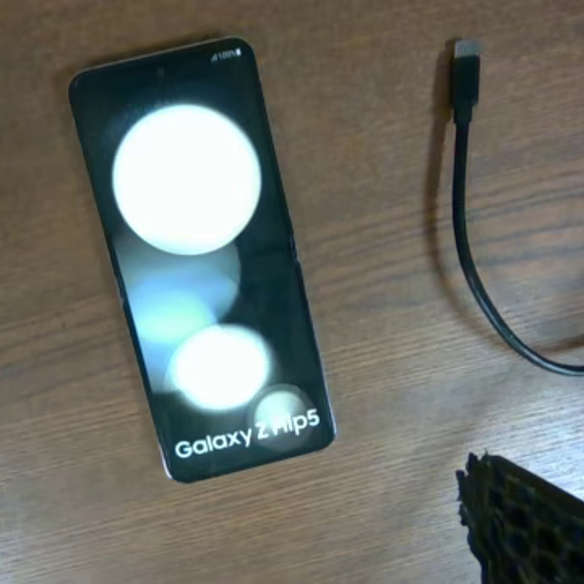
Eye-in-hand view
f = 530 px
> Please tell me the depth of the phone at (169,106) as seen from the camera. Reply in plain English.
Along the camera's viewing axis, the phone at (169,106) is 19.6 cm out.
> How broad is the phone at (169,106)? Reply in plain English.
The phone at (169,106) is roughly 7.0 cm across.
